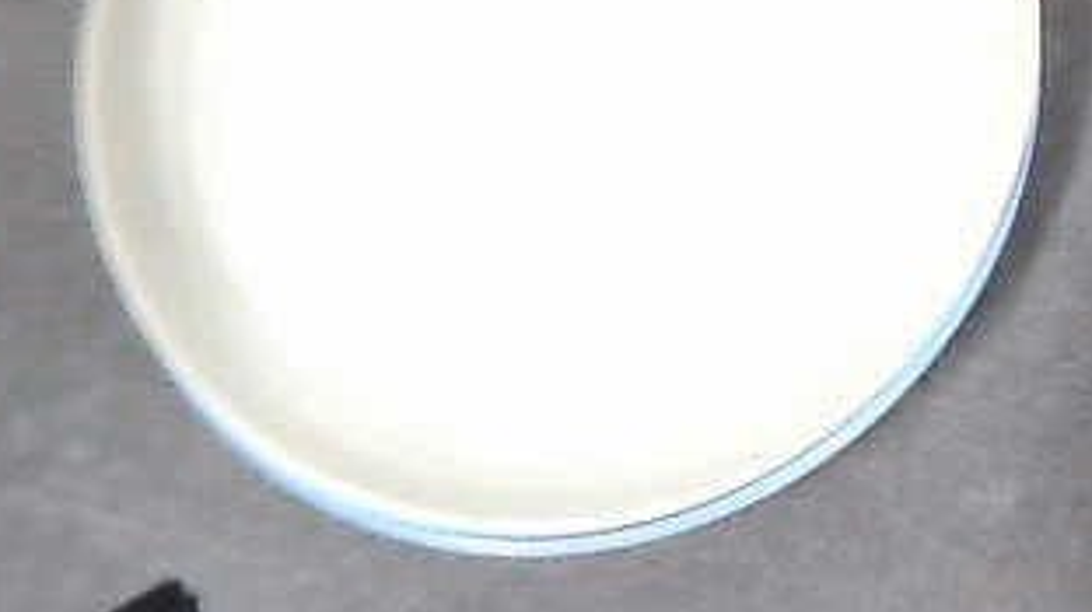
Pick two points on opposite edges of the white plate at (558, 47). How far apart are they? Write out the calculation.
Real size ≈ 21.1 cm
Edge pixels: (78, 71), (1037, 71)
Size in pixels = 1037 − 78 = 959 px
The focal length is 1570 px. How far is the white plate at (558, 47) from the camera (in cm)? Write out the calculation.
Depth = focal length × real size ÷ size in pixels = 1570 × 21.1 ÷ 959 = 34.5 cm
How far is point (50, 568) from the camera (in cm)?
34.6
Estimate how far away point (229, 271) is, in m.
0.347
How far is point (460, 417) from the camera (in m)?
0.333
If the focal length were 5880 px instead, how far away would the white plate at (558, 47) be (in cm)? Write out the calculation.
Depth = focal length × real size ÷ size in pixels = 5880 × 21.1 ÷ 959 = 129.4 cm
